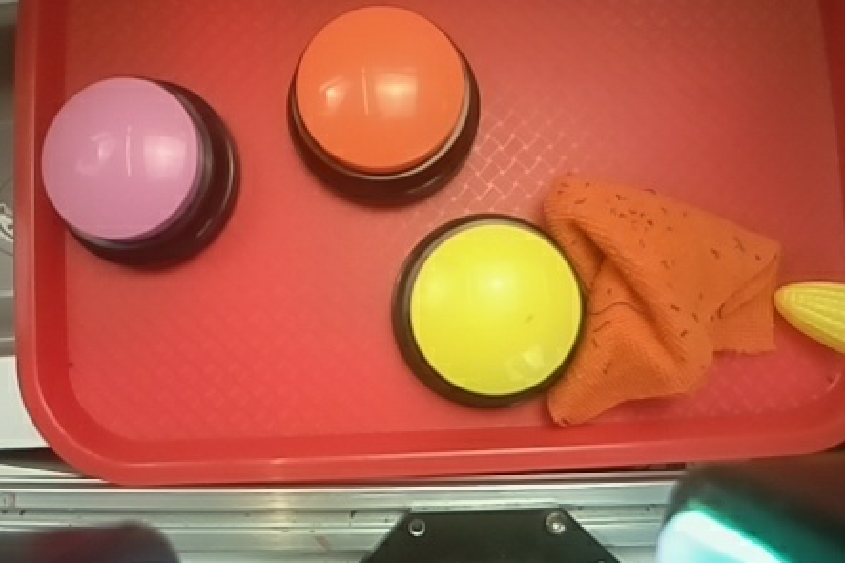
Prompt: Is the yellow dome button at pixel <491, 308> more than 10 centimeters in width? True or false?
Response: false

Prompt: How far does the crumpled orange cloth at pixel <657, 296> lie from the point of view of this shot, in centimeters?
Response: about 24.9 centimeters

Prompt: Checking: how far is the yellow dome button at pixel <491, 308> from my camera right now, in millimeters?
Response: about 256 millimeters

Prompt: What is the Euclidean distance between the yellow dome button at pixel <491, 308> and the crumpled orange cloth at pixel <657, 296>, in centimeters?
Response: about 6.6 centimeters

